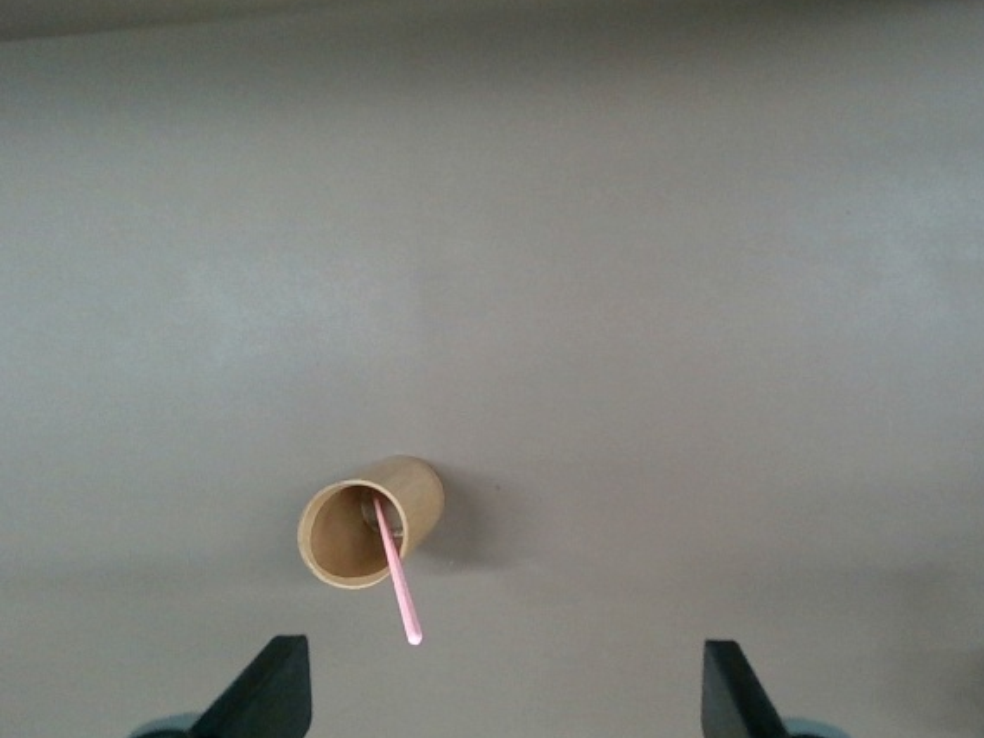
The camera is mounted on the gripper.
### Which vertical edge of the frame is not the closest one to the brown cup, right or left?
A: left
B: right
B

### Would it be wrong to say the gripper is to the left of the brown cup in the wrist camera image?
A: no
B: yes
B

